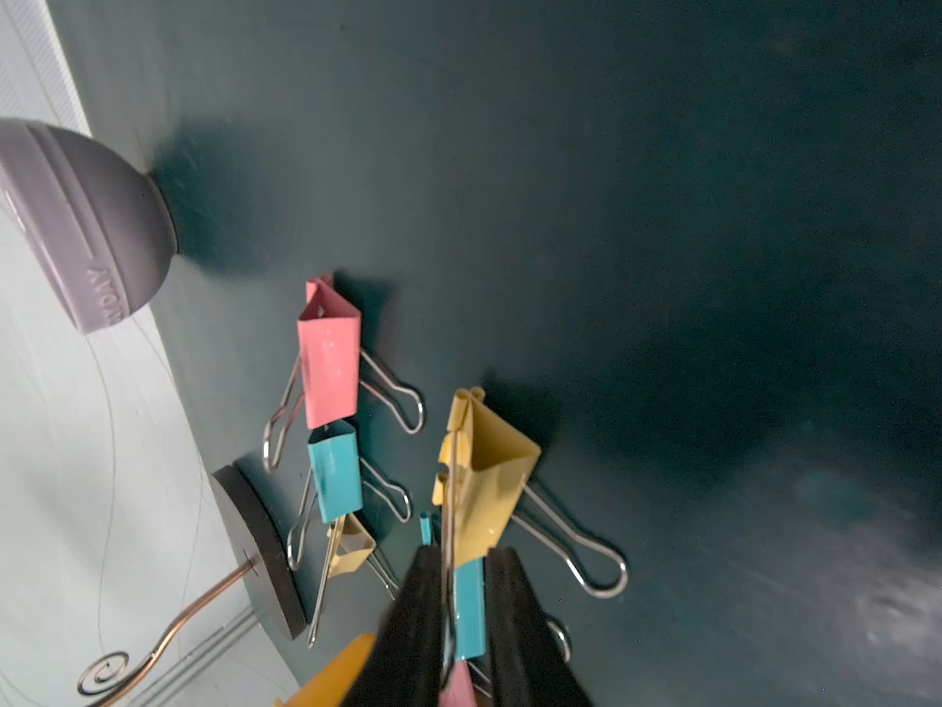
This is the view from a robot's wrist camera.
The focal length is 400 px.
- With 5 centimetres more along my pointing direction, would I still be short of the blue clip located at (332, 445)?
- Yes
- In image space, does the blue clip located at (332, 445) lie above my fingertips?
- Yes
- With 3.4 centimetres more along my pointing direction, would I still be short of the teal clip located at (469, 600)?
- No
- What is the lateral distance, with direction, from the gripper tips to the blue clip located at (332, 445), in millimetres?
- Left by 54 millimetres
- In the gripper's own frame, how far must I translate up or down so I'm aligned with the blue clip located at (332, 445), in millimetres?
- Down by 28 millimetres
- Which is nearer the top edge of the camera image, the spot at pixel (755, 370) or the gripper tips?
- The spot at pixel (755, 370)
